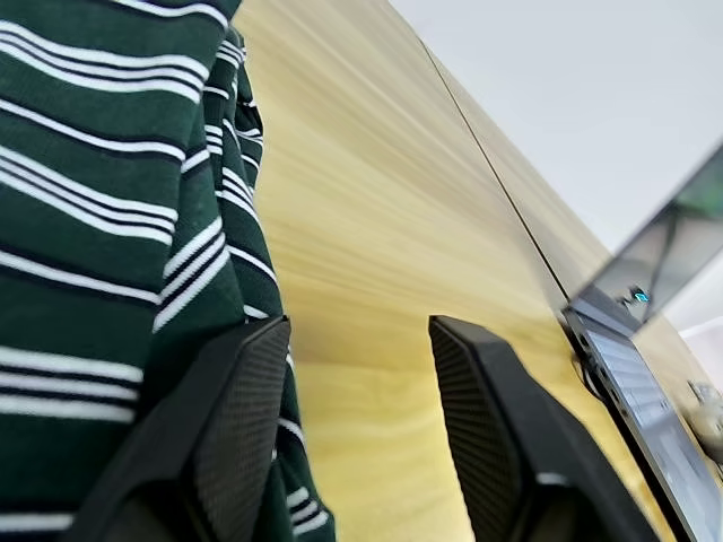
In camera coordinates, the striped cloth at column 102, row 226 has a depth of 81 millimetres.
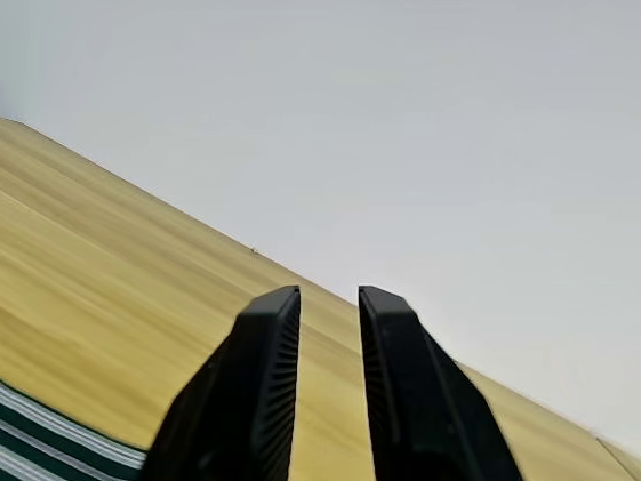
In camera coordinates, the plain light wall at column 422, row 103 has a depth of 695 millimetres.
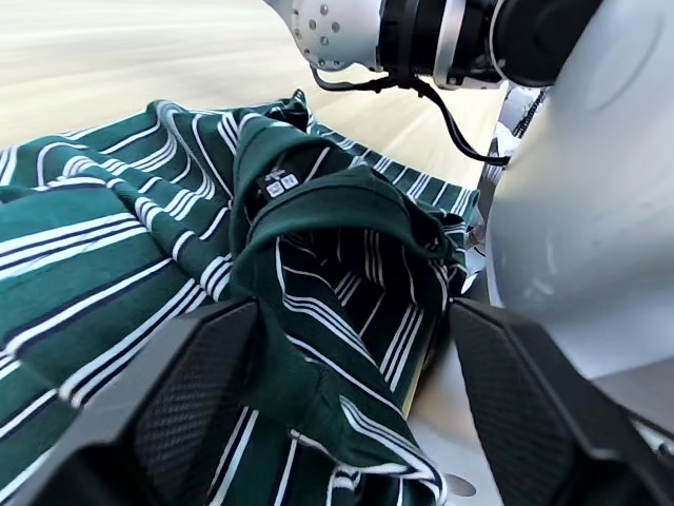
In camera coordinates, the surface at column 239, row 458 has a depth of 101 millimetres.
